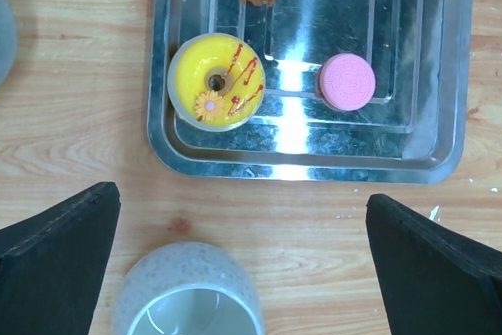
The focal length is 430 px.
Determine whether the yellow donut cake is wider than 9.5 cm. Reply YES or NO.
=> NO
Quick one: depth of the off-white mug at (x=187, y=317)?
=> 31.6 cm
